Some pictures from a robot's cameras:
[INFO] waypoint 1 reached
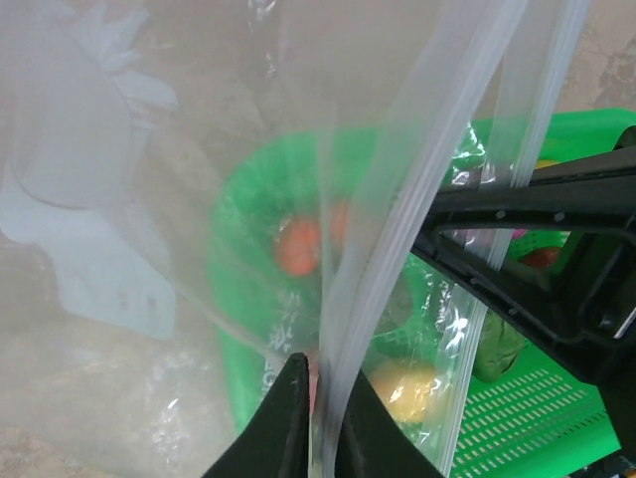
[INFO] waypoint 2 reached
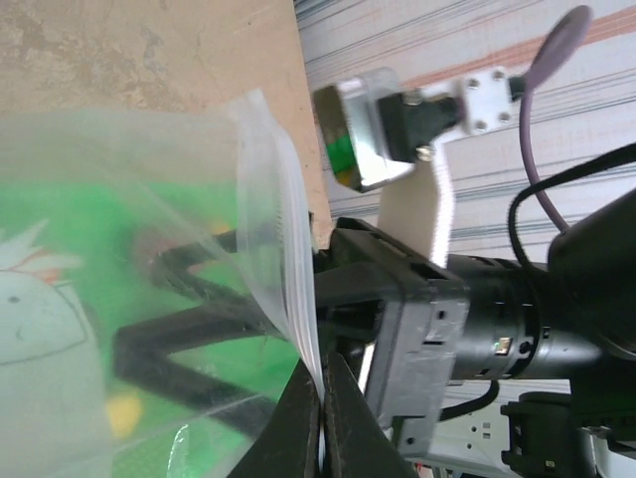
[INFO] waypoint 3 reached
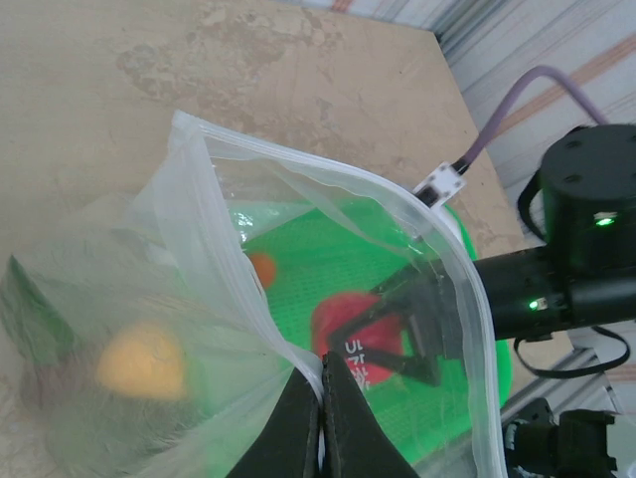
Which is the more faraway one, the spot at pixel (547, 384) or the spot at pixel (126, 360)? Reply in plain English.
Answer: It would be the spot at pixel (547, 384).
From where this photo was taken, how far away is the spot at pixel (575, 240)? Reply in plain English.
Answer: About 8 in.
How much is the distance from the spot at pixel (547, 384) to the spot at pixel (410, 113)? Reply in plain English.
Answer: About 20 in apart.
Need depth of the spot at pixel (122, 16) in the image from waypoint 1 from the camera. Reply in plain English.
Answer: About 11 in.
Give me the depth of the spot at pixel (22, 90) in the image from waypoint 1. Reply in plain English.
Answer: Roughly 10 in from the viewpoint.
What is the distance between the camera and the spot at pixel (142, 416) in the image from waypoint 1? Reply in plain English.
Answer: Around 11 in.
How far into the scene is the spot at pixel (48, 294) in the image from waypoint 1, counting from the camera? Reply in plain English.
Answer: Maybe 10 in.
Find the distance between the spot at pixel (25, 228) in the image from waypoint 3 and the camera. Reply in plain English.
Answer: Close to 14 in.
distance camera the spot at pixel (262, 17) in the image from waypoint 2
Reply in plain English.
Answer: It's roughly 27 in from the lens.
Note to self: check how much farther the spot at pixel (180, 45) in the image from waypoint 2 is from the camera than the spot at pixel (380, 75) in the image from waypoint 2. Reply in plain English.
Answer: The spot at pixel (180, 45) in the image from waypoint 2 sits 15 in further back.
